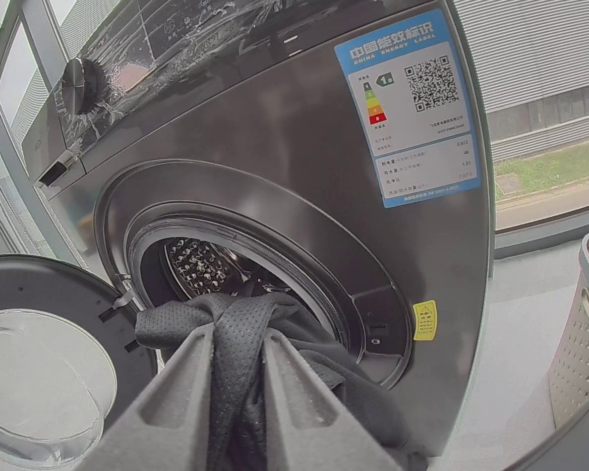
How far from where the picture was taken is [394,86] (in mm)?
137

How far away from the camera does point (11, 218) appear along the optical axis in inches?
79.26

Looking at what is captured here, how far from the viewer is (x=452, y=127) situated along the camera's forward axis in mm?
142

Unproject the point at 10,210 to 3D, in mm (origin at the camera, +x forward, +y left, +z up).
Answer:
(1990, 3395, 149)

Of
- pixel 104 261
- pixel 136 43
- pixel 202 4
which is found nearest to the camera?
pixel 202 4

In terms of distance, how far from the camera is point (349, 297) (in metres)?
0.255

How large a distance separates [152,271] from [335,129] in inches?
14.19

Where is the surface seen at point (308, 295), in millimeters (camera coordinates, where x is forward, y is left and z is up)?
(259, -15, -58)

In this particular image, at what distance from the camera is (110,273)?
0.385 metres

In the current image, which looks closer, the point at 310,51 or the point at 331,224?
the point at 310,51

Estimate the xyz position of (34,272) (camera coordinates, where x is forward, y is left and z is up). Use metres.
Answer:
(0.274, 0.382, -0.076)

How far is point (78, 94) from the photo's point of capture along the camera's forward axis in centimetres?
17.2

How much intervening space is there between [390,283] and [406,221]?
0.206 feet

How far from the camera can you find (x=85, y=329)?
0.341m

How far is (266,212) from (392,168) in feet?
0.346

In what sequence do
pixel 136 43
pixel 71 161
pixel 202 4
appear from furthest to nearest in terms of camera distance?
pixel 71 161 → pixel 136 43 → pixel 202 4

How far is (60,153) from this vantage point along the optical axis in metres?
0.234

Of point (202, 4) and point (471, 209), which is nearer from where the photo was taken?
point (202, 4)

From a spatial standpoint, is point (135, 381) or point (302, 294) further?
point (135, 381)

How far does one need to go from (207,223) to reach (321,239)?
0.364ft

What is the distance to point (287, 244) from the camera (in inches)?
9.43

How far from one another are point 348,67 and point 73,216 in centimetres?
43.5

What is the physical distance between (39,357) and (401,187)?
0.524 meters
